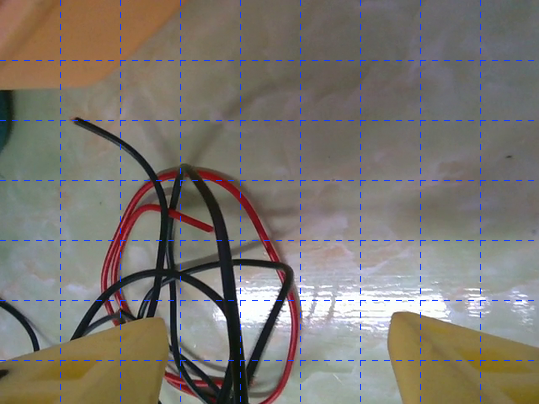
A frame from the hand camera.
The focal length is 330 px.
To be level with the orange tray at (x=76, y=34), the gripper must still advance 42 millimeters.
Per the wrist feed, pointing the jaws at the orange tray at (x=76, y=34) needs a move up.
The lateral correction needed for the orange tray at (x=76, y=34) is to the left.
